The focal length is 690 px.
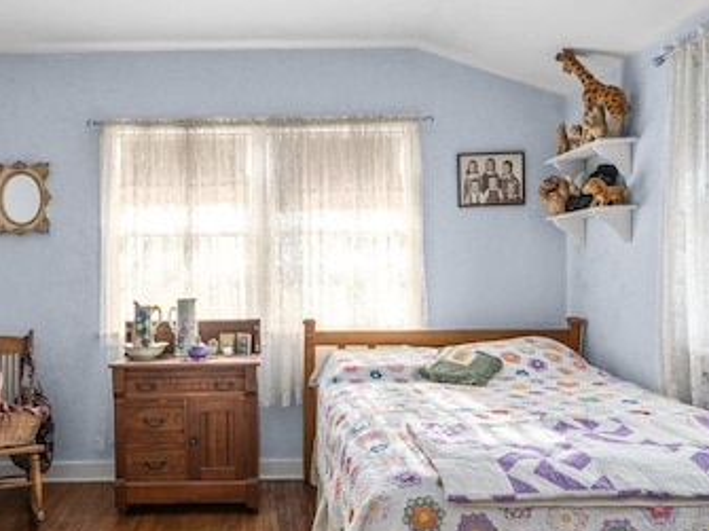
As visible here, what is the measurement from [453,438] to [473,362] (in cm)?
134

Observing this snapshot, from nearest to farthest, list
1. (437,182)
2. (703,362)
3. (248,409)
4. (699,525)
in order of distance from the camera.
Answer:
(699,525) → (703,362) → (248,409) → (437,182)

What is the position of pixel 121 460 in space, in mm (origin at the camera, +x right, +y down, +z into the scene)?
(-1241, 1036, 3504)

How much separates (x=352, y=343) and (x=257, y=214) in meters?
0.95

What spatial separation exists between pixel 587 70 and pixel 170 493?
10.2 feet

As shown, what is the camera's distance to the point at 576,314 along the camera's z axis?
4288mm

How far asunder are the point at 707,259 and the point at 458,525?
1751 millimetres

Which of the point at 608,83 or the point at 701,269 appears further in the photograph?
the point at 608,83

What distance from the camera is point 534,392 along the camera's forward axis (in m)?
3.27

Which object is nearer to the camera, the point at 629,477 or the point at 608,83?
the point at 629,477

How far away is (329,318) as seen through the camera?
13.5 feet

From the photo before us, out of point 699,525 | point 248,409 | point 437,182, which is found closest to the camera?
point 699,525

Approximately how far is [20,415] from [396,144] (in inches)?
103

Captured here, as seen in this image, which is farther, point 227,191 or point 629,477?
point 227,191

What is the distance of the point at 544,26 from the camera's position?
144 inches

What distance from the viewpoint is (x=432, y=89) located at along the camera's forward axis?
169 inches

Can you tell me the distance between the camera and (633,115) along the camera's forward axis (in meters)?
3.68

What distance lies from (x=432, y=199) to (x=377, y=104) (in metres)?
0.67

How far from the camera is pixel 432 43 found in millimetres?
4223

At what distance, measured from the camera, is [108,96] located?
409 cm

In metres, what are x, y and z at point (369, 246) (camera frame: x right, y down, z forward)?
(0.07, -0.11, 4.14)

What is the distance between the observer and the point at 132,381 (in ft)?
11.6

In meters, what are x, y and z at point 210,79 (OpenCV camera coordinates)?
(-0.89, -1.14, 4.15)
